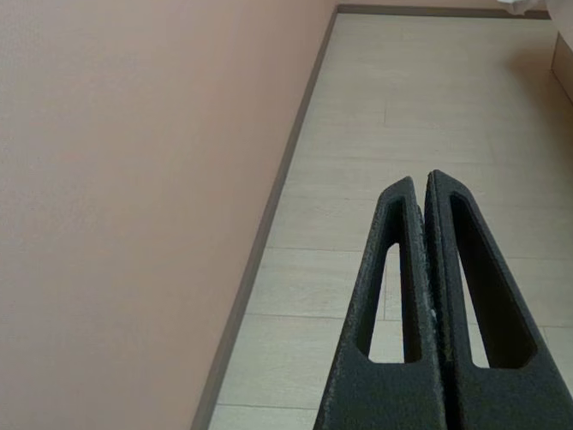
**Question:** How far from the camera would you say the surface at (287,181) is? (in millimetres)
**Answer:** 1358 mm.

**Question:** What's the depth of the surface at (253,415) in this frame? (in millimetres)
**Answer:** 852 mm.

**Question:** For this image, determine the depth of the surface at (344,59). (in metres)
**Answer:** 1.956 m.

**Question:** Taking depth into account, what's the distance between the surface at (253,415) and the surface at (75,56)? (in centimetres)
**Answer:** 57.6 cm.

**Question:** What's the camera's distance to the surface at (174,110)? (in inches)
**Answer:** 27.3 in.

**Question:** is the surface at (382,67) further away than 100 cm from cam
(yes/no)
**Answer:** Yes.

